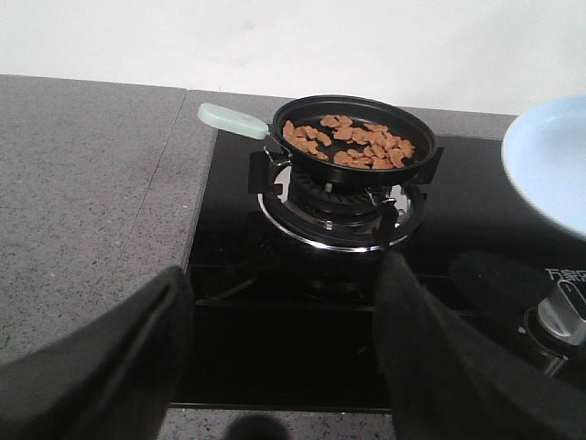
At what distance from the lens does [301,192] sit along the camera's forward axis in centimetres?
45.4

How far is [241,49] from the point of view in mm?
667

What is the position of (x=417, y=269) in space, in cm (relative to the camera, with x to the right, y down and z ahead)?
(11.6, 6.5, 42.2)

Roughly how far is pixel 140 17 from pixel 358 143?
37.9cm

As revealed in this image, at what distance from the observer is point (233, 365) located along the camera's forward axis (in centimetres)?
32.5

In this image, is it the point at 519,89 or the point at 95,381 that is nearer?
the point at 95,381

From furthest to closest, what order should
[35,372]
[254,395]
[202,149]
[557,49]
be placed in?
[557,49]
[202,149]
[254,395]
[35,372]

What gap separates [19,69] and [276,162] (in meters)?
0.479

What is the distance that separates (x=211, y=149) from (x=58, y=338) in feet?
0.960

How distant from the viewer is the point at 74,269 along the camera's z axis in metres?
0.387

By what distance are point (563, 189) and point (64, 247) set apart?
41.7cm

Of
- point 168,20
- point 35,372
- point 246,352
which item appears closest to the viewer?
point 35,372

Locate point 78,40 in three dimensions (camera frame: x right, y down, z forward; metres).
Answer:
(-0.309, -0.228, 0.649)

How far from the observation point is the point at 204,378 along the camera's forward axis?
315 millimetres

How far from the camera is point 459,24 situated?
0.657 metres

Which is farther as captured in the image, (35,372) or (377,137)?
(377,137)

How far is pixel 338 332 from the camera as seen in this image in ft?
1.168

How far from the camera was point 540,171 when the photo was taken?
1.161 feet

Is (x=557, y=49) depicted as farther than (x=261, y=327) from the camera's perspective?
Yes

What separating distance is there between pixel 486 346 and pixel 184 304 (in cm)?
6.7

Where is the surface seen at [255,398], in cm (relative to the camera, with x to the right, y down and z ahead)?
(-2.6, 13.5, 30.7)

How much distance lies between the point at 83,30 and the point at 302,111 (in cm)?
36.9

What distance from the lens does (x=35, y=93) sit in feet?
2.088
